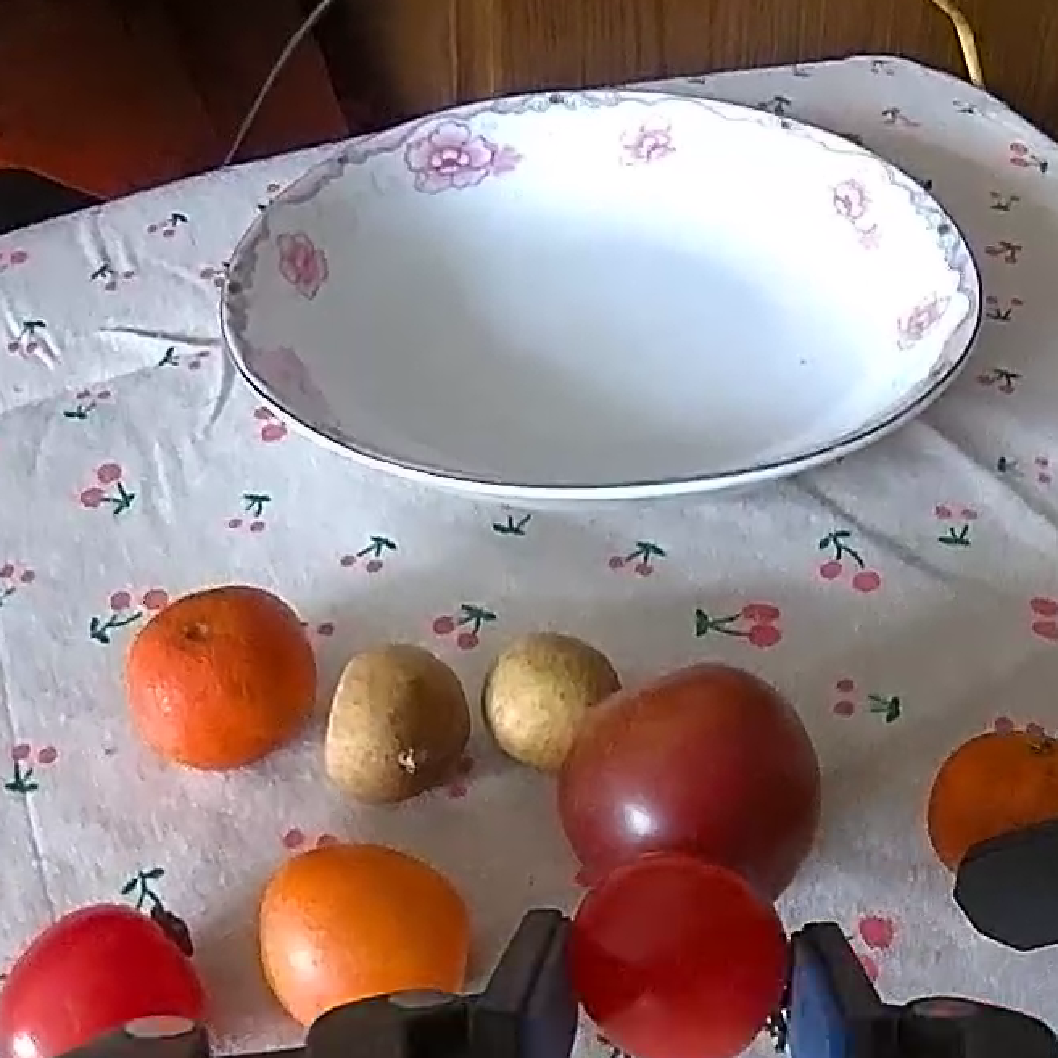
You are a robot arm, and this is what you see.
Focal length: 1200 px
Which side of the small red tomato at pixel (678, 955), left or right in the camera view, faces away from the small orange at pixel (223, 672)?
right
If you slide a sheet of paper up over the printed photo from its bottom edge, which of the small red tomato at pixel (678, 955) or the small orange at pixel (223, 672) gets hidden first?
the small red tomato
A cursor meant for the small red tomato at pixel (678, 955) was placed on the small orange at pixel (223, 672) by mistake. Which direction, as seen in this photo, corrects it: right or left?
right
